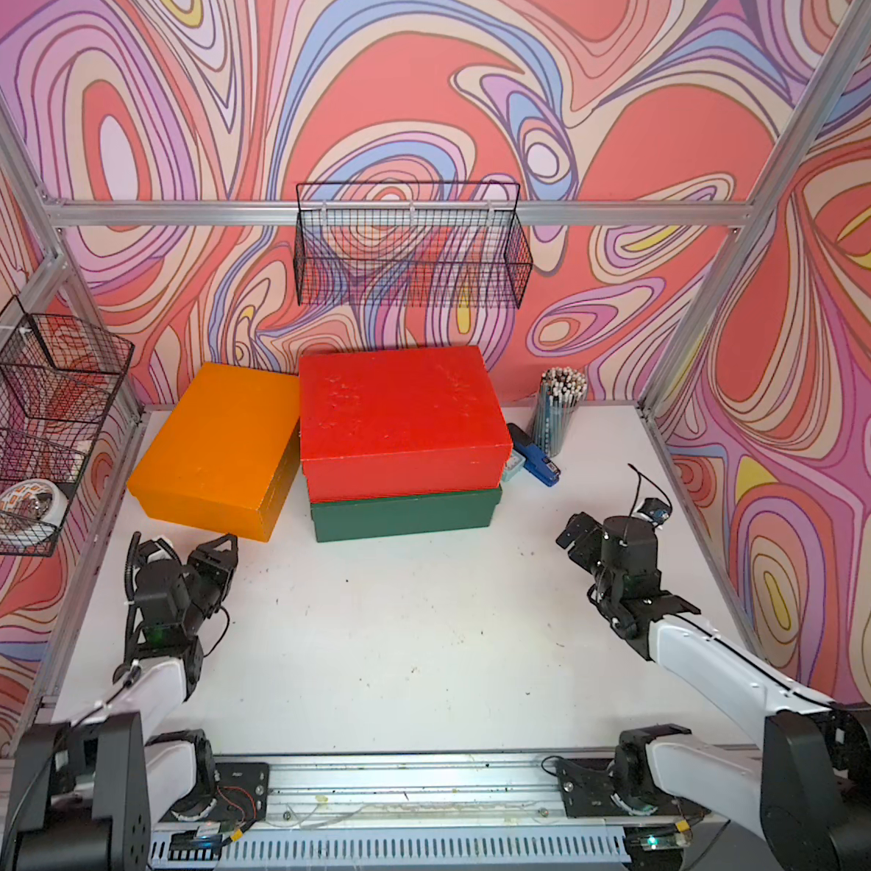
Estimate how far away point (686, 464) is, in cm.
113.8
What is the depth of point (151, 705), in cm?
54.6
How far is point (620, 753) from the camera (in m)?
0.681
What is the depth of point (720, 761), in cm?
55.6
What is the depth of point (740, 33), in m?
0.744
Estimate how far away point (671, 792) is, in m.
0.615
